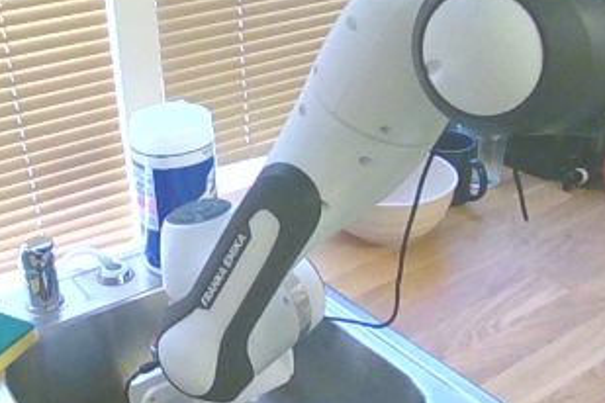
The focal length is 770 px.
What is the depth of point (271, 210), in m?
0.583
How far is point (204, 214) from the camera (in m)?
0.758
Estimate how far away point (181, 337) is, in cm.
66.0
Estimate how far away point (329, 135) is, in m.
0.566
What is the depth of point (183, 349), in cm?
65.9
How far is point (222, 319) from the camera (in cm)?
63.4
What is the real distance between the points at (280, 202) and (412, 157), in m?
0.103
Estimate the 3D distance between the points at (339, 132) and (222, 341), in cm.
20.6
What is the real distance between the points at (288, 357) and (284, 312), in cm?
20.6
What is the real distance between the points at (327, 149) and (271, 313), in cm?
19.1
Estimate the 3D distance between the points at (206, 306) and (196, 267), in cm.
11.8
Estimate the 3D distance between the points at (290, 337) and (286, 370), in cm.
20.5
